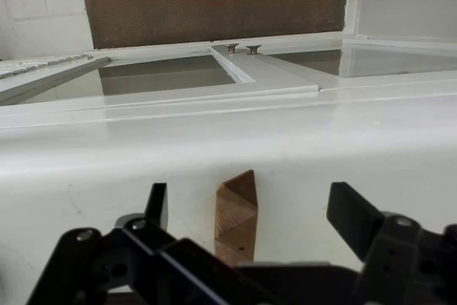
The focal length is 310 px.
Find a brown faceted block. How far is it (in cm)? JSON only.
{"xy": [235, 225], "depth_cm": 17.0}
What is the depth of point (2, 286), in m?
0.207
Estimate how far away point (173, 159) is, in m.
0.174
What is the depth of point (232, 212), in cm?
16.8
